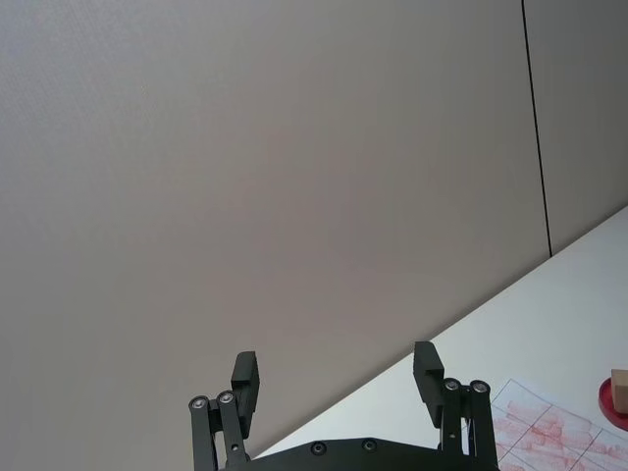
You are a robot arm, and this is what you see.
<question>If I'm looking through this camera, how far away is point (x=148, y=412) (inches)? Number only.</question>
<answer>12.6</answer>
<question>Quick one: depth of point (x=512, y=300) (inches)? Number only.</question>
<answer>18.6</answer>
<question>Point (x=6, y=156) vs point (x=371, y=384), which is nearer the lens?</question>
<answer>point (x=6, y=156)</answer>
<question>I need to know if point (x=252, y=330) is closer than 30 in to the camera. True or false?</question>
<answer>True</answer>
